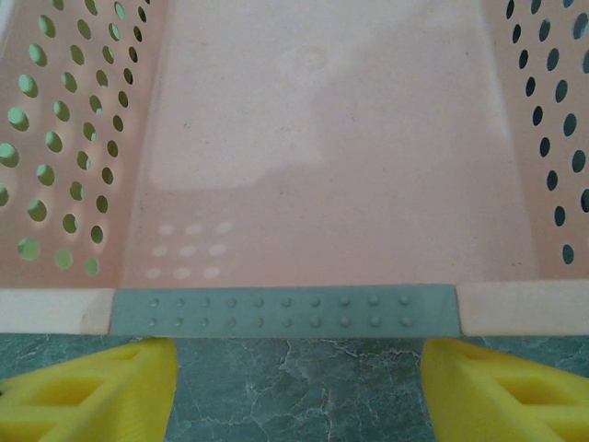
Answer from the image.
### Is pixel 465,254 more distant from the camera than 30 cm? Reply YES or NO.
NO

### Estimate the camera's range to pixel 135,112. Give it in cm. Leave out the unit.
19.7

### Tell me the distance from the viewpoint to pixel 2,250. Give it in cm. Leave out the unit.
12.0

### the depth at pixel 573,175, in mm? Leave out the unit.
127

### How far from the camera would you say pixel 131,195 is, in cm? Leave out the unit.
18.8

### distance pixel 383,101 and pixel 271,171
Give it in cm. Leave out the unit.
6.8

